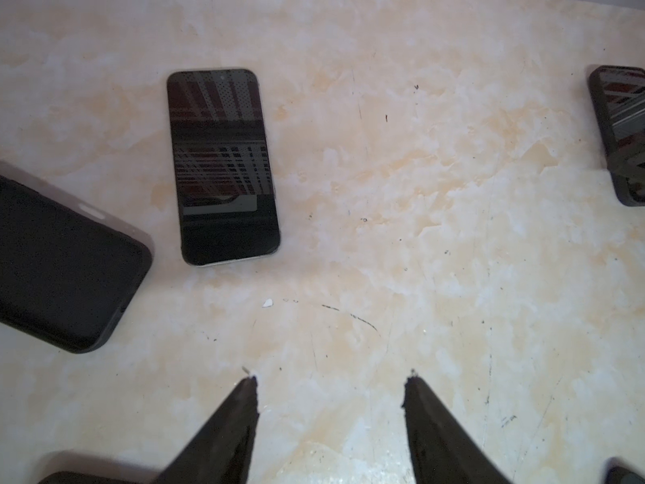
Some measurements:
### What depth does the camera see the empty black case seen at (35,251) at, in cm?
Roughly 18.2cm

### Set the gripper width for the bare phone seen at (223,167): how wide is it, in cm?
Roughly 7.0cm

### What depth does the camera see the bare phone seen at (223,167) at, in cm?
Roughly 20.8cm

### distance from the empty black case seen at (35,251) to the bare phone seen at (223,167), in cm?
Roughly 13.2cm

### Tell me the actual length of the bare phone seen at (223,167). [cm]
Roughly 14.6cm

